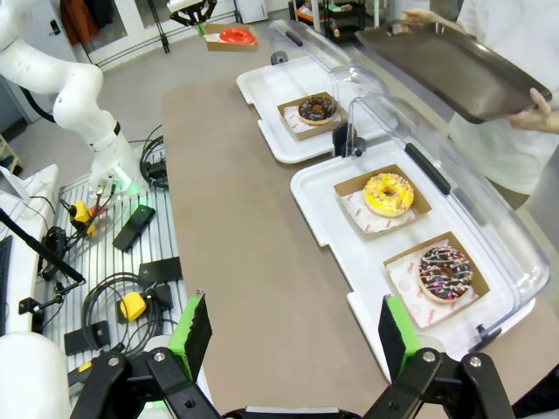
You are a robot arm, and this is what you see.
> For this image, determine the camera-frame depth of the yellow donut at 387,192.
57.3 centimeters
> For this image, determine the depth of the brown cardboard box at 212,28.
71.1 centimeters
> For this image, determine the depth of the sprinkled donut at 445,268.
45.2 centimeters
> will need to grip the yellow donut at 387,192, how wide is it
9.5 centimeters
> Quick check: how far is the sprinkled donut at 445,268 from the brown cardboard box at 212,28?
76.6 centimeters
